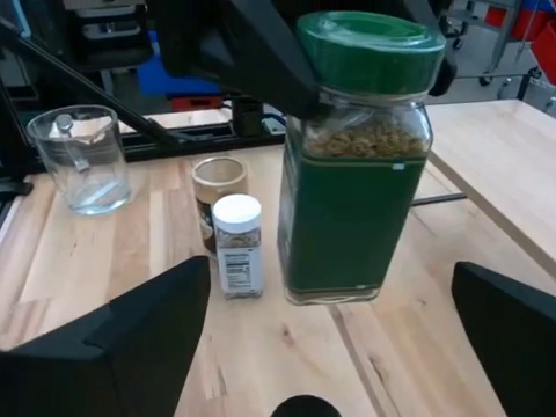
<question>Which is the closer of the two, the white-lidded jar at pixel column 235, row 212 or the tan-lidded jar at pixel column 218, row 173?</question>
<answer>The white-lidded jar</answer>
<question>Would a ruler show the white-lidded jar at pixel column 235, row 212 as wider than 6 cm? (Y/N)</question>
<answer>N</answer>
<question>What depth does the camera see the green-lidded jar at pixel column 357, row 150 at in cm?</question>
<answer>11.4 cm</answer>
